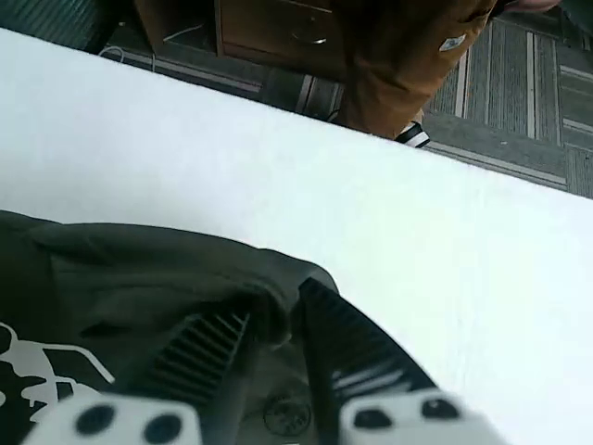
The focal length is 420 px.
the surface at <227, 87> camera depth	1.28 metres
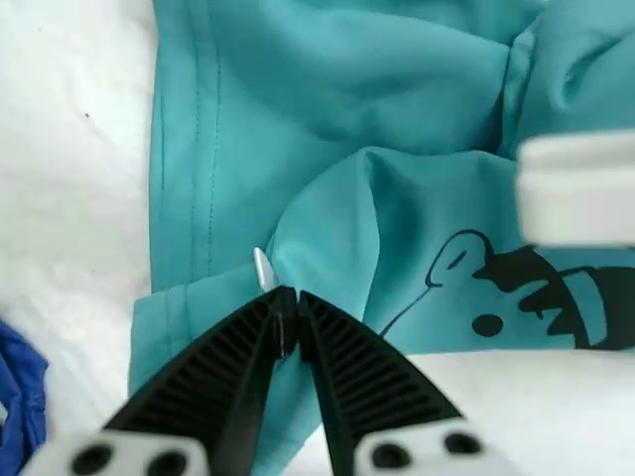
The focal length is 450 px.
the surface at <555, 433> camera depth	0.21 metres
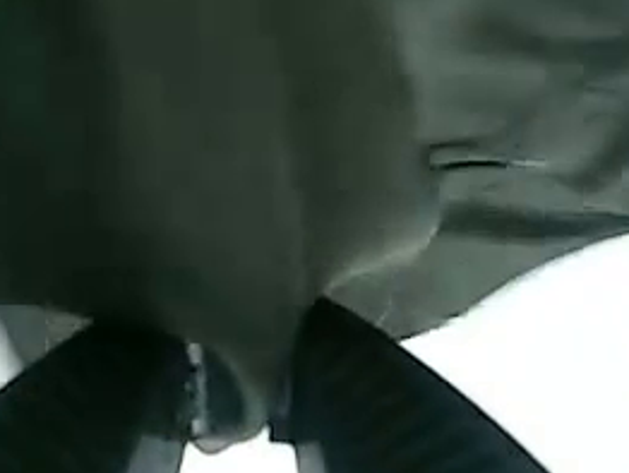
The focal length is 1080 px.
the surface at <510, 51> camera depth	0.20 metres
